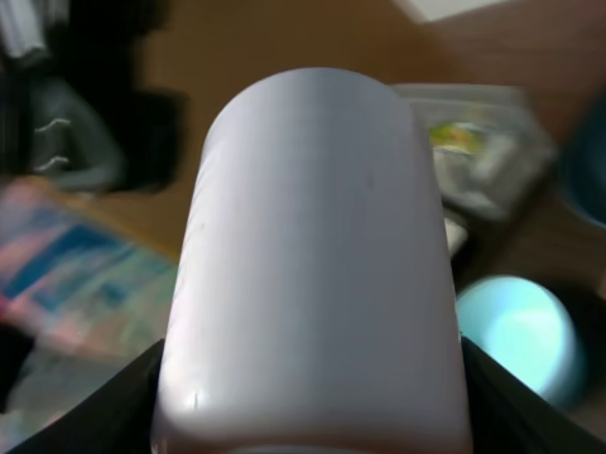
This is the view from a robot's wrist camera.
measured depth of pixel (376,216) (inches) = 3.1
pixel (514,288) to pixel (267,242) dist (inches) = 14.3
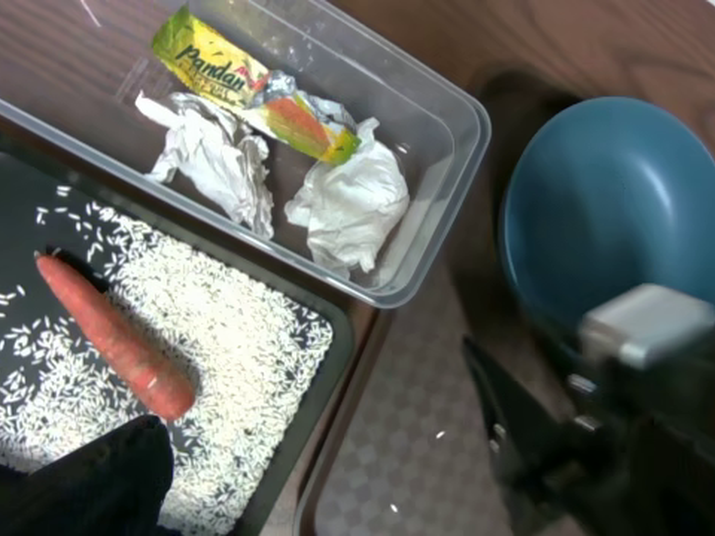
measured depth of pixel (496,404) (inches) = 9.2
pixel (682,477) to pixel (496,404) dist (inches) = 6.6
